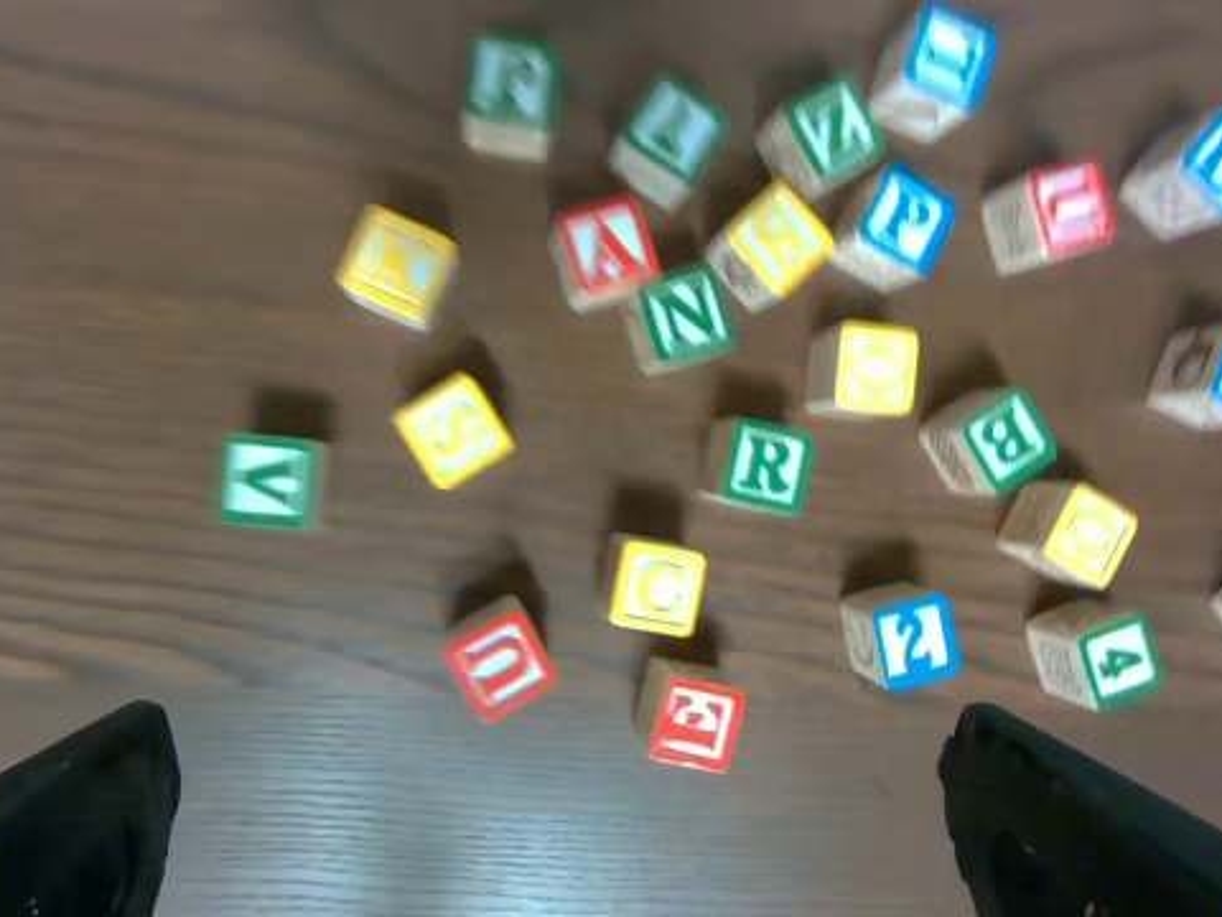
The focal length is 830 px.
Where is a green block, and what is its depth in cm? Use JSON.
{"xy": [273, 462], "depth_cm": 27.7}
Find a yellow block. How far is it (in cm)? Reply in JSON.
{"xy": [454, 431], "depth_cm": 28.4}
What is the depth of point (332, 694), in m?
0.309
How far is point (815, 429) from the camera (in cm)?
32.8
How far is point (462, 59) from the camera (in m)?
0.314
